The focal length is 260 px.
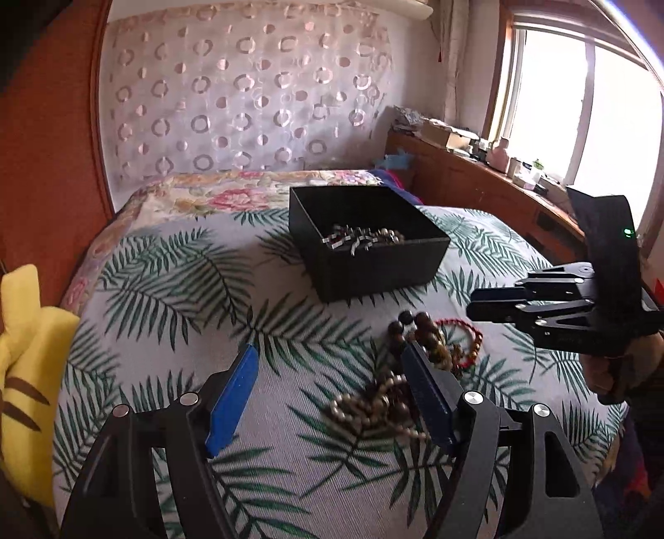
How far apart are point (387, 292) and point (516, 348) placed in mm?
148

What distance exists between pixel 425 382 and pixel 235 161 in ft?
6.898

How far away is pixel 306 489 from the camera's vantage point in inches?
4.23

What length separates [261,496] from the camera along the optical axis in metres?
0.100

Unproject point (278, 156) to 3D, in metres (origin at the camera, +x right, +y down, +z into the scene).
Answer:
(-0.433, -1.016, 1.863)

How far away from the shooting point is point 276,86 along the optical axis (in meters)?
1.463

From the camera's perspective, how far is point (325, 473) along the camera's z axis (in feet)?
0.382

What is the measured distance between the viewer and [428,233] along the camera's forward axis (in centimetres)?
24.8

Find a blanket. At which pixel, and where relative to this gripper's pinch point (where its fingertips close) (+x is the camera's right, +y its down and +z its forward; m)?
(216, 193), offset (-0.536, -0.449, 0.922)

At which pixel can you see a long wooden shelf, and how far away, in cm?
(469,174), 134.8 cm

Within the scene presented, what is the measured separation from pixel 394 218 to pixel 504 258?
196 millimetres

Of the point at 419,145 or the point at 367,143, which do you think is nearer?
the point at 419,145

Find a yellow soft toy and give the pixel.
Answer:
(25, 373)

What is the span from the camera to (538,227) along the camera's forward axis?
0.985 m

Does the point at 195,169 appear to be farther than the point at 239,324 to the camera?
Yes

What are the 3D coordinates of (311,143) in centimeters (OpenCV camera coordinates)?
(-16.6, -114.0, 187.1)

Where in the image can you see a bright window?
[581, 112]

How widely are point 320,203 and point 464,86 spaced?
224.3cm

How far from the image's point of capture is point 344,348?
0.614 ft

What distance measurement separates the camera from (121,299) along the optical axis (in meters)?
0.188

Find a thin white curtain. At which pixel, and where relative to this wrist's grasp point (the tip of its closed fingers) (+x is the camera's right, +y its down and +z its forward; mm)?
[245, 91], offset (-634, -1438, 1283)

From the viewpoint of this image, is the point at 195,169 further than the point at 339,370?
Yes

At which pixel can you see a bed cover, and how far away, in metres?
(174, 270), 0.229 metres
